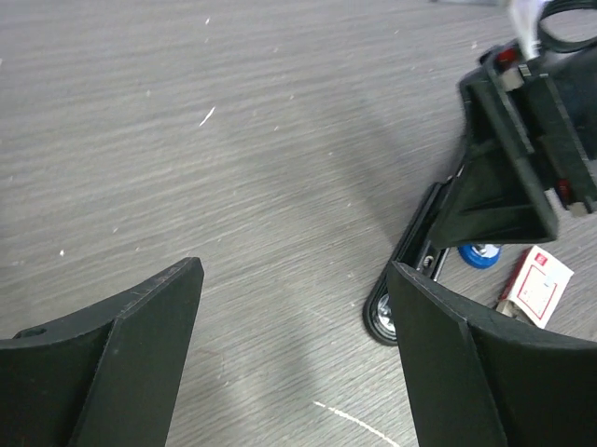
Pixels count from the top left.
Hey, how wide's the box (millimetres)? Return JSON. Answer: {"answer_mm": 42}
